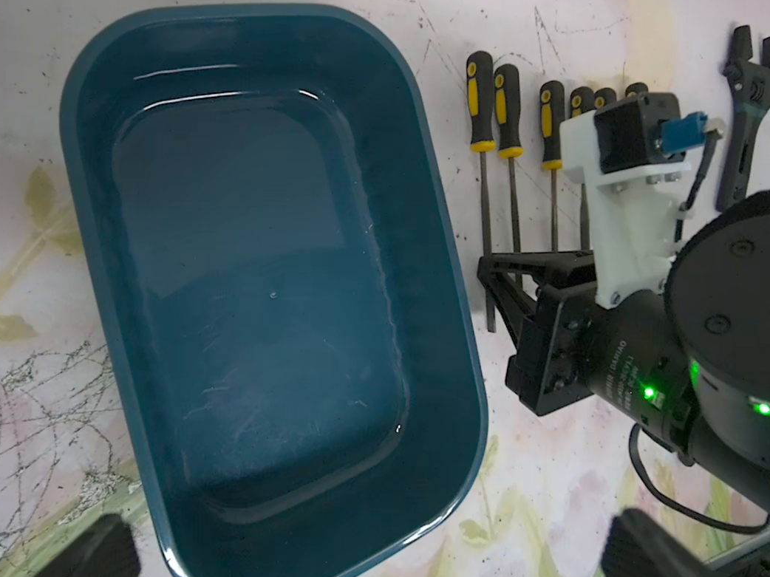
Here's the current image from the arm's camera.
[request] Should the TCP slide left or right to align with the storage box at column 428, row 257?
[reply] right
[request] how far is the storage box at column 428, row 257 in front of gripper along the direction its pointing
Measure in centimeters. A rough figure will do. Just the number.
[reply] 19
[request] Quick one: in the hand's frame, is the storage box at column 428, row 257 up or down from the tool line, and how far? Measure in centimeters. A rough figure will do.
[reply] 4 down
